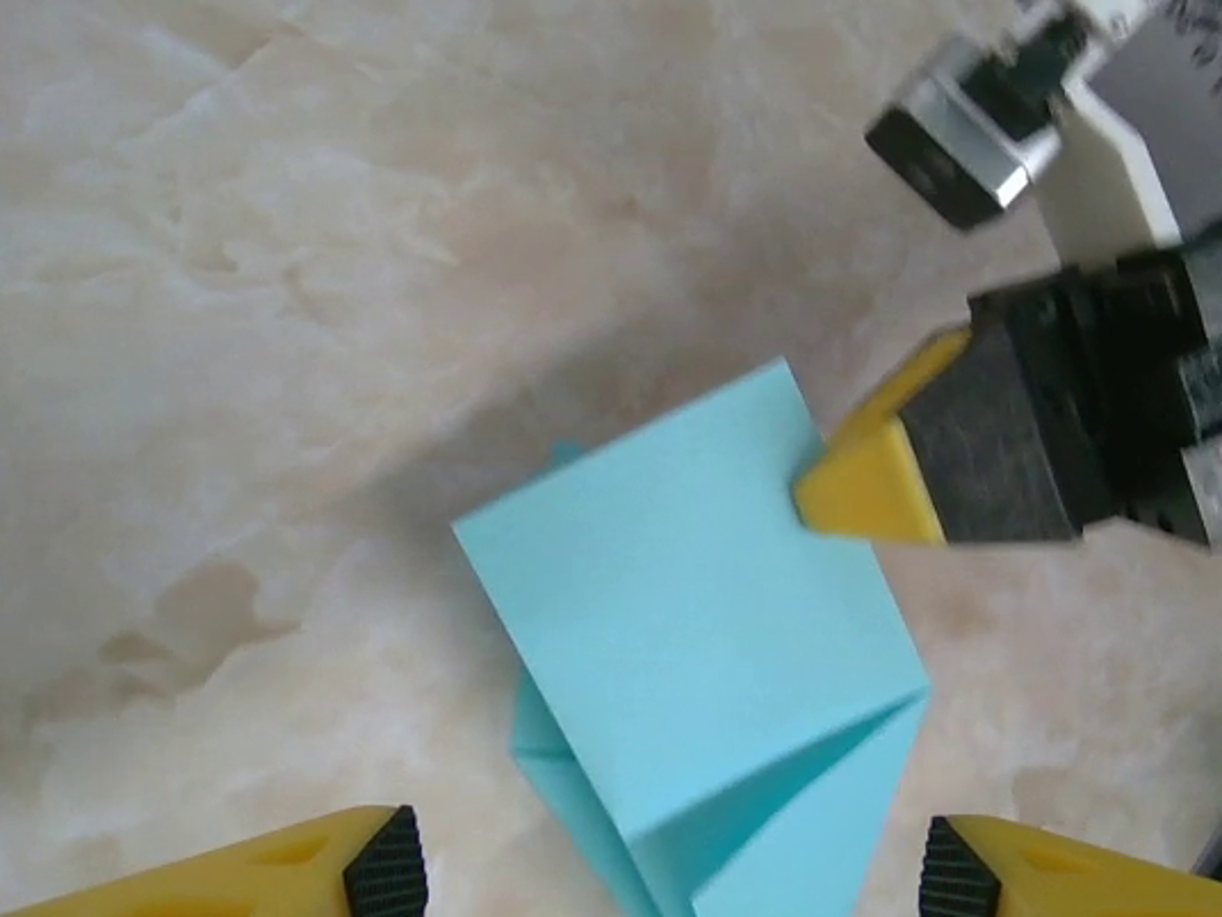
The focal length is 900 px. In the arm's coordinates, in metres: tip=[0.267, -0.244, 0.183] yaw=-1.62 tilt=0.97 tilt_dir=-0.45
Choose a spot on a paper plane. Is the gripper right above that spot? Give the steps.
Paper plane: pixel (694, 646)
Spot straight below the gripper: (341, 886)
Gap right in the picture ~ 0.073 m
Gap up in the picture ~ 0.061 m
Picture right, in the arm's axes = (cos(yaw), sin(yaw)) = (cos(-1.62), sin(-1.62)) = (-0.049, -0.999)
Picture up, in the arm's axes = (-sin(yaw), cos(yaw)) = (0.999, -0.049)
Move = gap right * picture right + gap up * picture up = 0.073 * (-0.049, -0.999) + 0.061 * (0.999, -0.049) = (0.057, -0.076) m
Goal = tip + move = (0.267, -0.244) + (0.057, -0.076) = (0.324, -0.320) m
Length of the move = sqrt(0.057**2 + (-0.076)**2) = 0.095 m
Lined up (within 0.02 m)? 0.095 >= 0.02, so no
